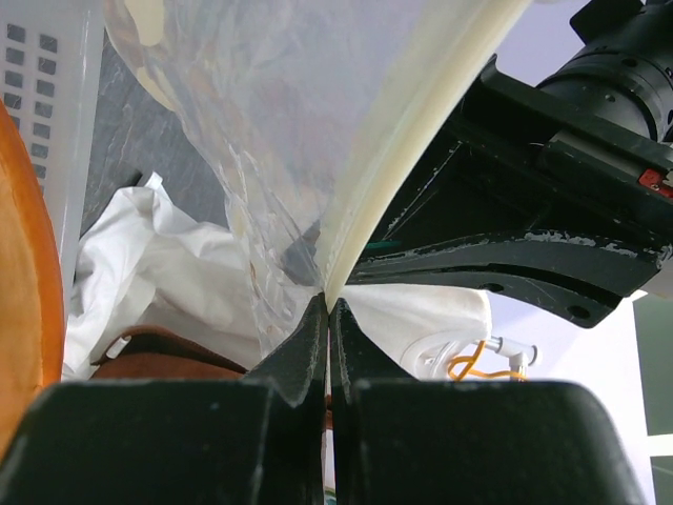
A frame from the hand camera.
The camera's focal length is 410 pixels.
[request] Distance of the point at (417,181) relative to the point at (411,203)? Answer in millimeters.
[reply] 9 mm
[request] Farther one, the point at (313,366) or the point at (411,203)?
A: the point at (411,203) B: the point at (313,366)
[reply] A: the point at (411,203)
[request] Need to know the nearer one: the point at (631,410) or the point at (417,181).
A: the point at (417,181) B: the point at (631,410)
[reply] A: the point at (417,181)
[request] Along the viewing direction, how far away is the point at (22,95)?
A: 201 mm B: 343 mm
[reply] A: 201 mm
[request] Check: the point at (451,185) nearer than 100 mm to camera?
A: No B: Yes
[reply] A: No
